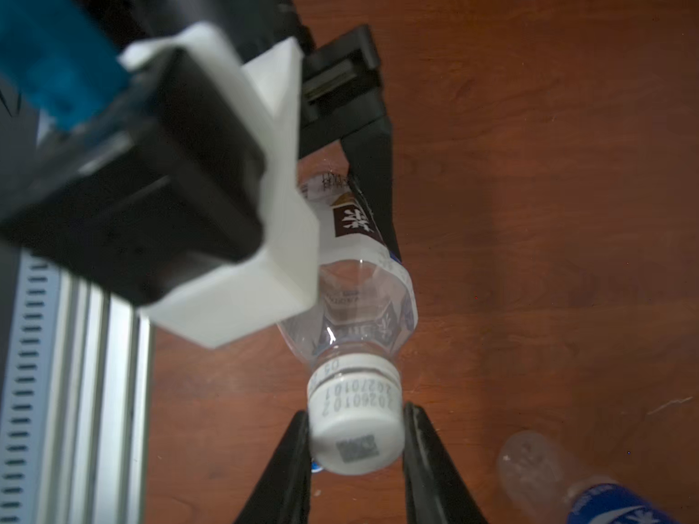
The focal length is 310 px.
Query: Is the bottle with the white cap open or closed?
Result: It is closed, with its cap on.
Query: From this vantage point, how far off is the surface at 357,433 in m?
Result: 0.084 metres
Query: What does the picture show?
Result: A robotic gripper holds a clear plastic bottle with a white cap above a reddish-brown wooden surface, with another bottle with a blue label lying at the lower right.
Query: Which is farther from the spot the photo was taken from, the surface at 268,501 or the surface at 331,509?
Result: the surface at 331,509
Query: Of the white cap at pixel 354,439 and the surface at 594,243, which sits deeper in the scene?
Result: the surface at 594,243
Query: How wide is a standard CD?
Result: A standard CD is 12 centimetres across.
